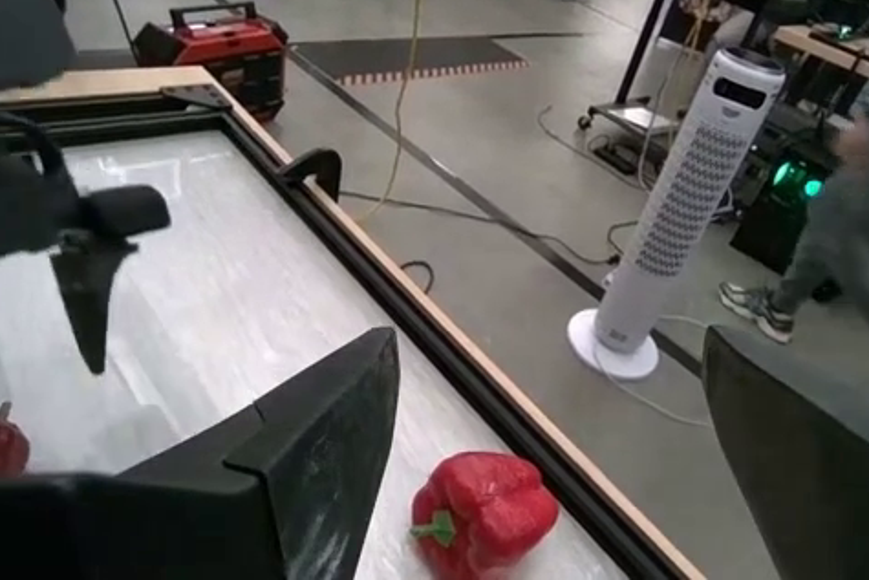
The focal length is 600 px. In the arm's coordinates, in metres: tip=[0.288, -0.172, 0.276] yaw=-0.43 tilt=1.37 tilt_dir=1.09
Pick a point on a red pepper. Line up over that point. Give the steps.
Red pepper: pixel (482, 507)
Where the gripper would land: below the picture
Error right in the picture ~ 0.035 m
Error up in the picture ~ 0.124 m
Picture right, in the arm's axes = (cos(yaw), sin(yaw)) = (cos(-0.43), sin(-0.43)) = (0.909, -0.417)
Picture up, in the arm's axes = (-sin(yaw), cos(yaw)) = (0.417, 0.909)
Move = error right * picture right + error up * picture up = 0.035 * (0.909, -0.417) + 0.124 * (0.417, 0.909) = (0.084, 0.098) m
New position = tip + move = (0.288, -0.172) + (0.084, 0.098) = (0.372, -0.074) m
Length of the move = sqrt(0.084**2 + 0.098**2) = 0.129 m
Lined up before the move (within 0.02 m)? 0.129 >= 0.02, so no
